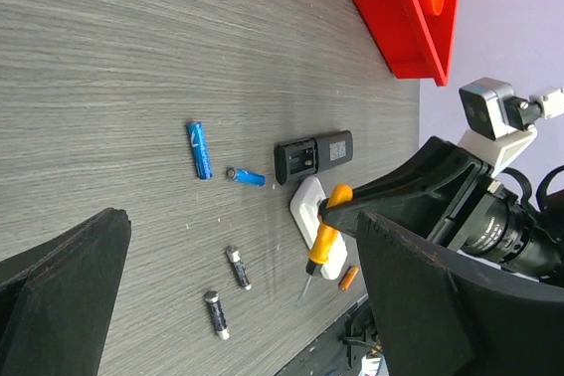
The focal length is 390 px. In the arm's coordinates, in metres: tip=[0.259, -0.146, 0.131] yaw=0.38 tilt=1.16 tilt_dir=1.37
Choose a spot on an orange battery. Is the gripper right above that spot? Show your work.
Orange battery: pixel (350, 280)
Going straight down, the gripper lands at: (81, 200)
Error right in the picture ≈ 0.364 m
Error up in the picture ≈ -0.129 m
Picture right, in the arm's axes = (cos(yaw), sin(yaw)) = (cos(0.38), sin(0.38)) = (0.929, 0.371)
Picture up, in the arm's axes = (-sin(yaw), cos(yaw)) = (-0.371, 0.929)
Move = error right * picture right + error up * picture up = 0.364 * (0.929, 0.371) + (-0.129) * (-0.371, 0.929) = (0.386, 0.015) m
Goal = tip + move = (0.259, -0.146) + (0.386, 0.015) = (0.645, -0.131) m
Length of the move = sqrt(0.386^2 + 0.015^2) = 0.386 m
Lined up (within 0.02 m)? 0.386 >= 0.02, so no
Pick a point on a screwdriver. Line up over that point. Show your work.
Screwdriver: pixel (343, 193)
Going straight down, the gripper lands at: (81, 200)
Error right in the picture ≈ 0.185 m
Error up in the picture ≈ -0.004 m
Picture right, in the arm's axes = (cos(yaw), sin(yaw)) = (cos(0.38), sin(0.38)) = (0.929, 0.371)
Picture up, in the arm's axes = (-sin(yaw), cos(yaw)) = (-0.371, 0.929)
Move = error right * picture right + error up * picture up = 0.185 * (0.929, 0.371) + (-0.004) * (-0.371, 0.929) = (0.173, 0.065) m
Goal = tip + move = (0.259, -0.146) + (0.173, 0.065) = (0.432, -0.081) m
Length of the move = sqrt(0.173^2 + 0.065^2) = 0.185 m
Lined up already (within 0.02 m)? 0.185 >= 0.02, so no
